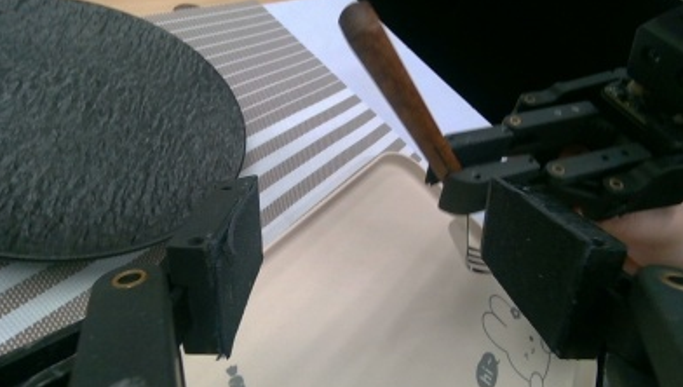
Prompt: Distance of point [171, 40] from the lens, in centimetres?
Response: 29.8

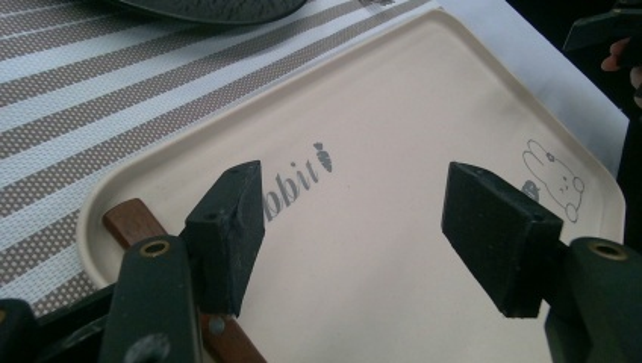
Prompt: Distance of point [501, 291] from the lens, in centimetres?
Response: 7.7

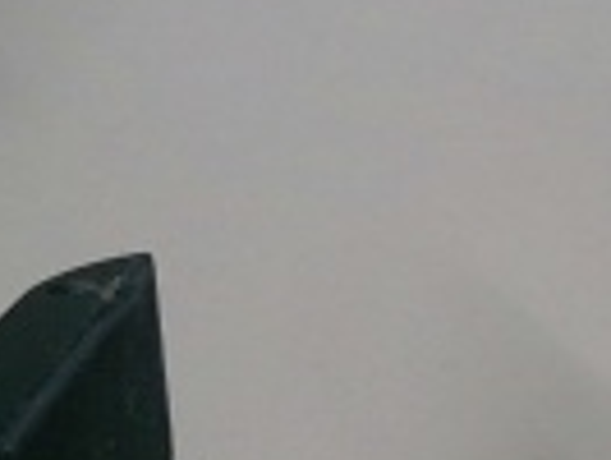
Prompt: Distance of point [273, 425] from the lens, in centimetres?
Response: 17.8

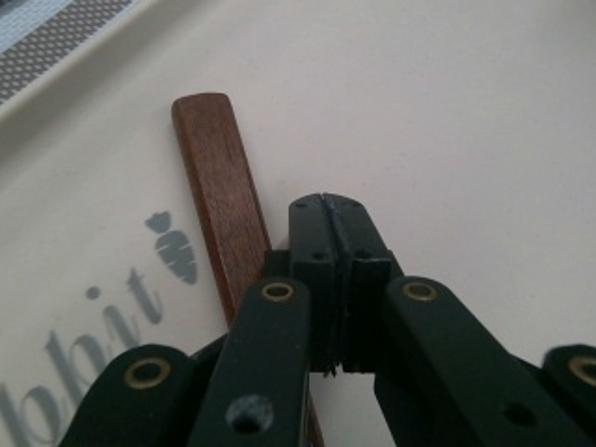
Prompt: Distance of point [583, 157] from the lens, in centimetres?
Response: 15.9

